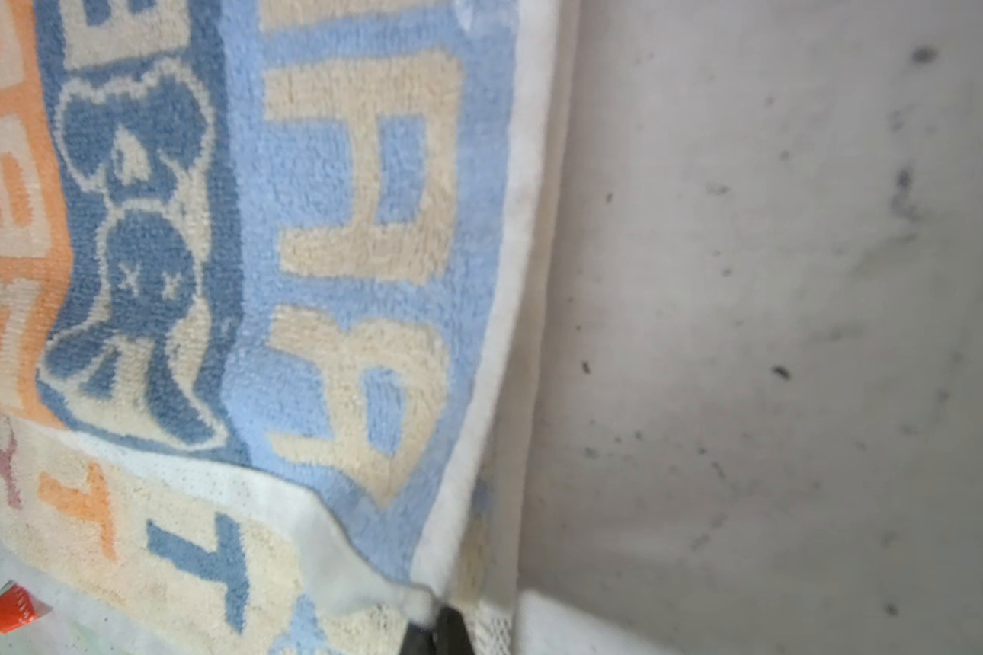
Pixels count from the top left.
Should you shift left or right to be lined up with the striped towel at 207,195?
=> left
How far ahead of the fingertips is the striped towel at 207,195, measured along the gripper's pointing direction?
=> 0.044 m
